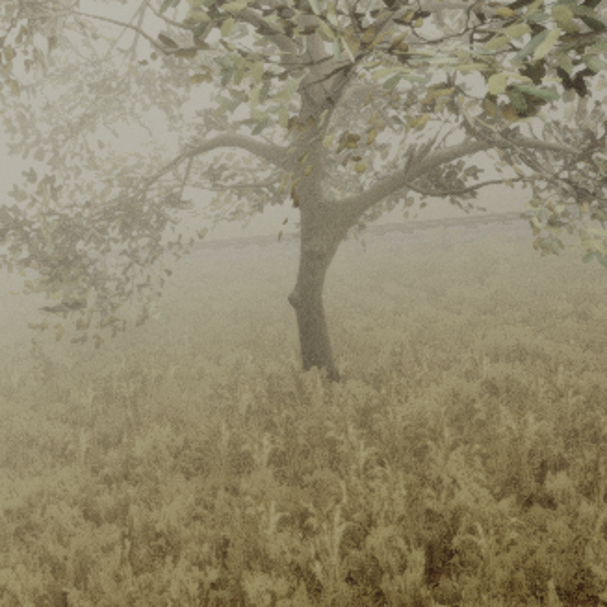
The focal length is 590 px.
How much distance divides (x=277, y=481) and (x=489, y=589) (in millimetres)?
2218

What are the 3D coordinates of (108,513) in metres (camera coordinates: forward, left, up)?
(6.34, 2.11, -2.21)

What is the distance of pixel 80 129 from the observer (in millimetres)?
11230

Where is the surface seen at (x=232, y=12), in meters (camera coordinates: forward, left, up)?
(4.37, 0.56, 2.27)

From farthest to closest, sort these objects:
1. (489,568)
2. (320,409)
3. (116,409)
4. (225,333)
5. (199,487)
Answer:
1. (225,333)
2. (116,409)
3. (320,409)
4. (199,487)
5. (489,568)

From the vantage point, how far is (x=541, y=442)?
6.93m

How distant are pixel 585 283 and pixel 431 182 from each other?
4899mm

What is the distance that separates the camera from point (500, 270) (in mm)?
16119

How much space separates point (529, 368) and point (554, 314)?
2.76 metres

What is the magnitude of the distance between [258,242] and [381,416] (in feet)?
57.6

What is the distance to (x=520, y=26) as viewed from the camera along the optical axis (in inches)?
141

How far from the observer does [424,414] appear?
6.77 metres

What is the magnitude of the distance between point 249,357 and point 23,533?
4806 millimetres

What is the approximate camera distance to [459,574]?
5452 mm

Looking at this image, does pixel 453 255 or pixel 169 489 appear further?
pixel 453 255

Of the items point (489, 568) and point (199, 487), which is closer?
point (489, 568)

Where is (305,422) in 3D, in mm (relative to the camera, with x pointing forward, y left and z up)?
(7472, 43, -1397)

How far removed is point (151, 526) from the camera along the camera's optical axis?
5.77 meters

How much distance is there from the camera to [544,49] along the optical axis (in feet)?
11.1

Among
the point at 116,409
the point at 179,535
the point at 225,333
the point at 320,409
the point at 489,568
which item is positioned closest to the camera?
the point at 489,568

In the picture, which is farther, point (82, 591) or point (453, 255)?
point (453, 255)

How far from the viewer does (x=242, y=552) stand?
5.26 m
